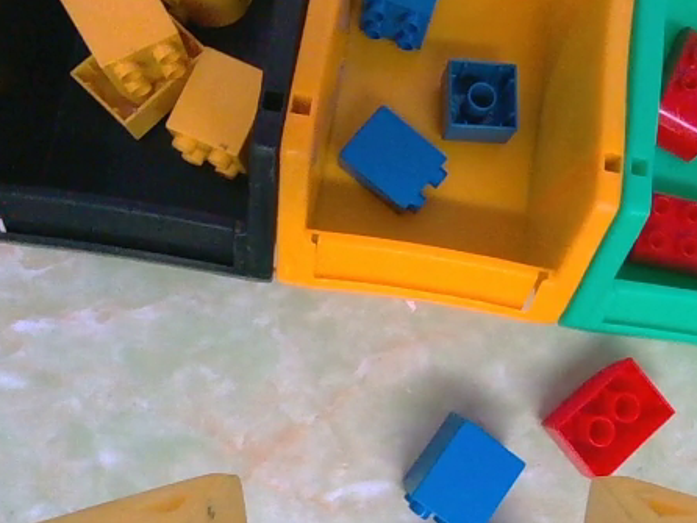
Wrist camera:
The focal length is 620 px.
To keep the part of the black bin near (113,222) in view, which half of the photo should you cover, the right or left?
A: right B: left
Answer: A
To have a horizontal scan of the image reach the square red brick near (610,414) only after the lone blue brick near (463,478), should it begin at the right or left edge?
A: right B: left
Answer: B
